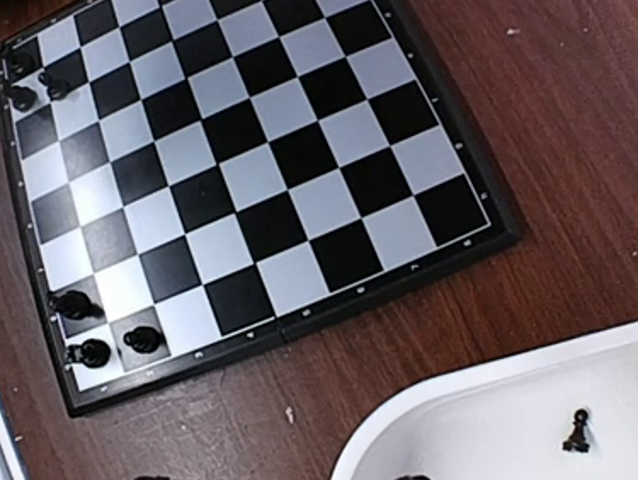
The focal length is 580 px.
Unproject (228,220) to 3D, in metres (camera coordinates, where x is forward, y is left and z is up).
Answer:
(0.324, 0.051, 0.011)

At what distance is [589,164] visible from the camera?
1.058 feet

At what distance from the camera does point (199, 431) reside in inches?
12.61

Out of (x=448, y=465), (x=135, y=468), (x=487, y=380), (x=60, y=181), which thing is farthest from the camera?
(x=60, y=181)

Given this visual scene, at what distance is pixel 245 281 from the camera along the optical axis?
31.7cm

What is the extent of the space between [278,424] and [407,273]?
11.1cm

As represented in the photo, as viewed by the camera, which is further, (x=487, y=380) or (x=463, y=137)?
(x=463, y=137)

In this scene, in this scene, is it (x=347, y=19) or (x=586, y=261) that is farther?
(x=347, y=19)

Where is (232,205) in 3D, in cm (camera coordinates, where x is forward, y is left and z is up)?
(32.5, 4.9, 2.0)

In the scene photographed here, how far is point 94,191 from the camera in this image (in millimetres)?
337

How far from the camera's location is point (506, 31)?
34.3 centimetres

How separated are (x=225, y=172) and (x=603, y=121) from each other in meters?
0.235

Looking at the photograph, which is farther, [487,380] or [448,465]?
[448,465]

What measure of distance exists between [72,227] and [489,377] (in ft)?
0.835

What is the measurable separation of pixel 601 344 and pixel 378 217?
0.454ft

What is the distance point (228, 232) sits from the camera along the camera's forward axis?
32.3cm

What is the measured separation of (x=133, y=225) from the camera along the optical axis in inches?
13.00

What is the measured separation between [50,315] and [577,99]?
0.353 metres

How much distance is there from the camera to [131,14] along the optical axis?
35.9 centimetres

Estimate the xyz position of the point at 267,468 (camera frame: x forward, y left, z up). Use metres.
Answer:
(0.313, 0.027, -0.131)

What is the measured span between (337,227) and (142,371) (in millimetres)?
138

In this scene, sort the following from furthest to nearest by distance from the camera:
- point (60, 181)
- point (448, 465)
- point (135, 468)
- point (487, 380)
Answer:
point (60, 181) → point (135, 468) → point (448, 465) → point (487, 380)

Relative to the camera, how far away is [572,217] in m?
0.318
